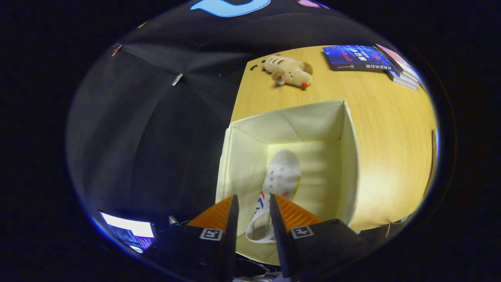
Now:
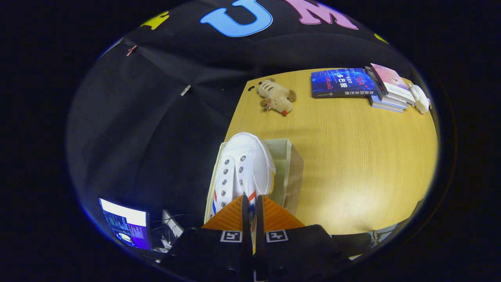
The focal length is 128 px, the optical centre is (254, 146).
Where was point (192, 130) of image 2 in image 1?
[189, 122]
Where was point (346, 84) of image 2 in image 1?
[364, 58]
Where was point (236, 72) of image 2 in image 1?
[233, 54]
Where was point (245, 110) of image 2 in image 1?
[251, 90]
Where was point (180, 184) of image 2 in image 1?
[183, 187]
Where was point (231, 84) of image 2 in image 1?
[229, 69]
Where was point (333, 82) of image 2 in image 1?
[350, 55]
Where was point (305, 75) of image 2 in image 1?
[315, 51]
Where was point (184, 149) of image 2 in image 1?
[182, 145]
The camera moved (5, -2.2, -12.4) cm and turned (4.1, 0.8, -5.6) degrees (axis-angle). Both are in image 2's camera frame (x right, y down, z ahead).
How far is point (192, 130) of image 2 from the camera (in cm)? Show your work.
Match in image 1: (189, 122)
Lens distortion: too large to triangulate
Depth ~ 83.4 cm
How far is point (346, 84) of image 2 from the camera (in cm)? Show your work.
Match in image 1: (364, 58)
Lens distortion: too large to triangulate
Depth ~ 33.7 cm
